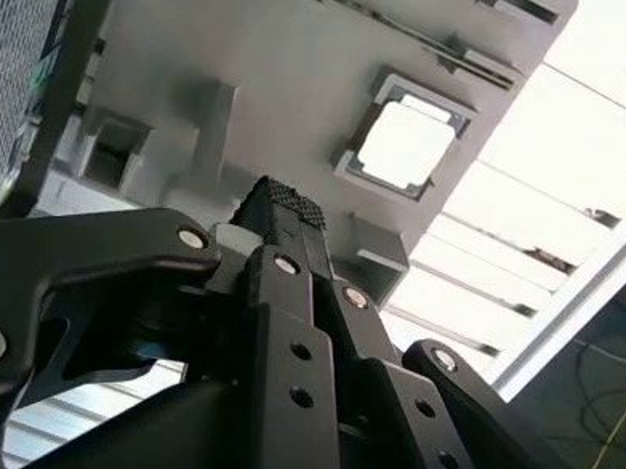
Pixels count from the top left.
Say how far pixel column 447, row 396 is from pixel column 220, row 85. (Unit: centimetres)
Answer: 26.6
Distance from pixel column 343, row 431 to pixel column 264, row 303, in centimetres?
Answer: 2.4
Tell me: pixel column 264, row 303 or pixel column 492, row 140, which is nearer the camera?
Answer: pixel column 264, row 303
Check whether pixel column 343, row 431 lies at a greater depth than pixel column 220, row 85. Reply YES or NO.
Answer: NO
